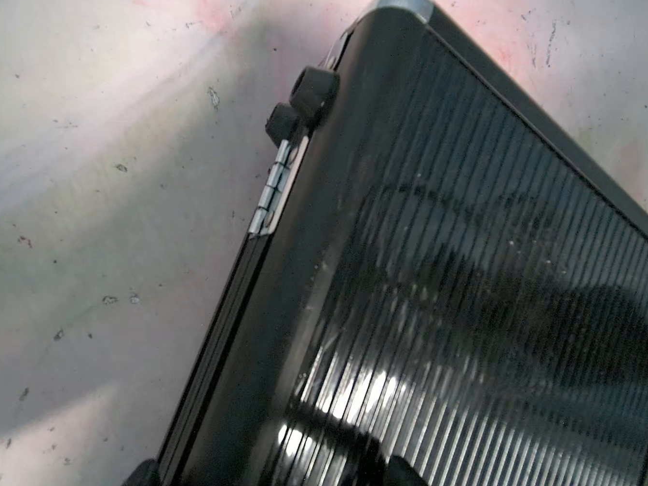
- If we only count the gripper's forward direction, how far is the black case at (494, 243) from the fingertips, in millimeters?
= 37
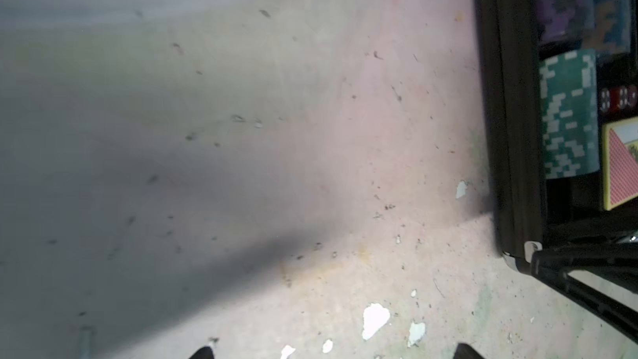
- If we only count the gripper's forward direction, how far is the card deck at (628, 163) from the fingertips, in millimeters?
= 133
